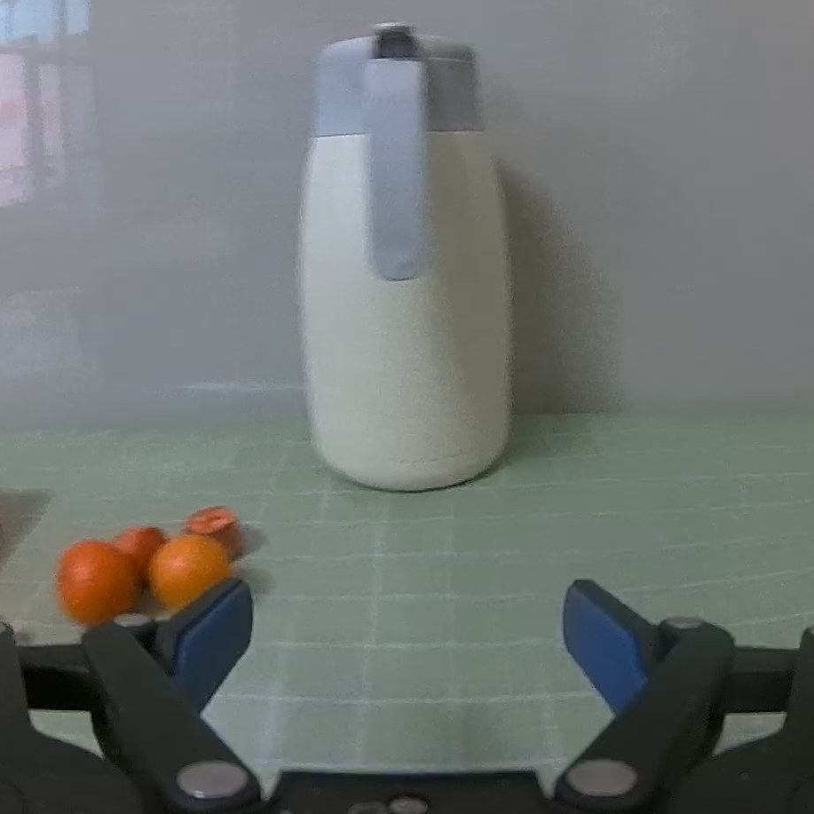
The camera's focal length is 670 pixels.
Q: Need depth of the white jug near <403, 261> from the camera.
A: ~29.2 cm
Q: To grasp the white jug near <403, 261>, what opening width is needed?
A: ~12.0 cm
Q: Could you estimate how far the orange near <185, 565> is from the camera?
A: ~28.5 cm
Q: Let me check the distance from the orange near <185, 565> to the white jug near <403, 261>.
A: ~16.9 cm
